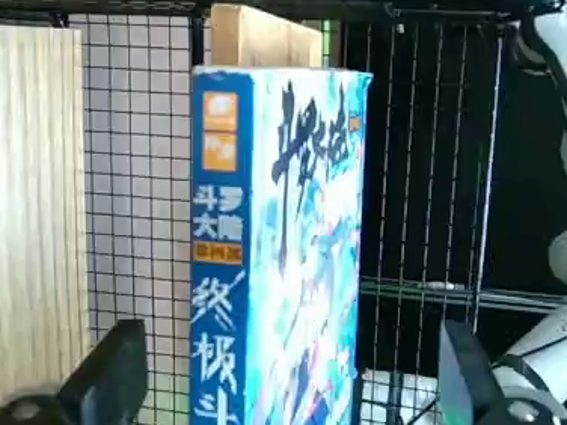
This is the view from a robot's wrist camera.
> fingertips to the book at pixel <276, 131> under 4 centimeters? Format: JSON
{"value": false}
